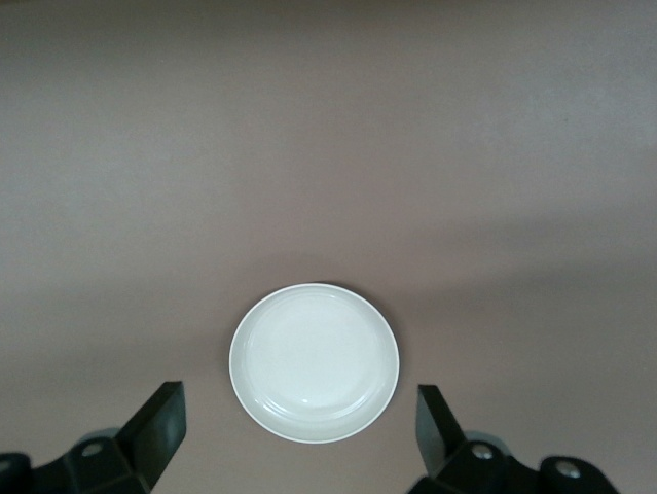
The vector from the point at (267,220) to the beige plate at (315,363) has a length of 18.0 cm.
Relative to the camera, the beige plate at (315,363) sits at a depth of 47.8 cm.
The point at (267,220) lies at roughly 45.9 cm from the camera.
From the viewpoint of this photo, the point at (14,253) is 47.4 cm away.
